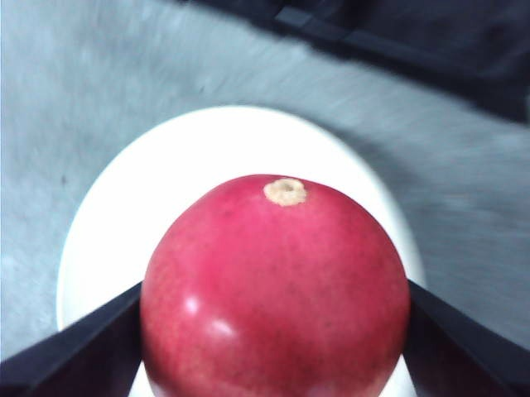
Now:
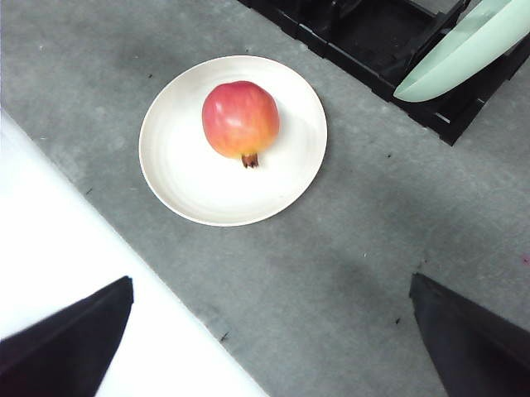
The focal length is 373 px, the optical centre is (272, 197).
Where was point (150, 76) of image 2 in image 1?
[63, 180]
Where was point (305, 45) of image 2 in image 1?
[306, 44]
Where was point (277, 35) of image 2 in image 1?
[245, 40]
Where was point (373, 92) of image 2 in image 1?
[471, 107]
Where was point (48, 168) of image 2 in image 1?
out of view
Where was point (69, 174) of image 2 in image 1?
out of view
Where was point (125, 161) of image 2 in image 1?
hidden
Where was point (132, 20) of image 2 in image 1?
[17, 87]
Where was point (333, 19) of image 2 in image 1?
out of view
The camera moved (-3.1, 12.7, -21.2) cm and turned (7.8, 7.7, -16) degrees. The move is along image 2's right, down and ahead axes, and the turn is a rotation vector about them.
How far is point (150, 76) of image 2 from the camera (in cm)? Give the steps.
In image 1: (63, 180)
Lens distortion: small
With the camera's turn undone = (63, 180) rotated by (-7.8, -7.7, 16) degrees = (1, 162)
Disparity in x = 1 - 150 = -149 px
Pixels from centre = 1 - 272 = -271 px
Depth = (focal length × move right - pixels from centre × move ahead) / disparity = (373 × (-3.1) - (-271) × (-21.2)) / (-149) = (-1156.3 - 5745.2) / (-149) = -6901.5 / (-149) = 46.3 cm
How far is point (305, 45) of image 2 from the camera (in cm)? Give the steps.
In image 1: (306, 44)
Lens distortion: small
With the camera's turn undone = (306, 44) rotated by (-7.8, -7.7, 16) degrees = (288, 109)
Disparity in y = 109 - 45 = 64 px
Pixels from centre = 109 - 197 = -88 px
Depth = (focal length × move down - pixels from centre × move ahead) / disparity = (373 × 12.7 - (-88) × (-21.2)) / 64 = (4737.1 - 1865.6) / 64 = 2871.5 / 64 = 44.9 cm
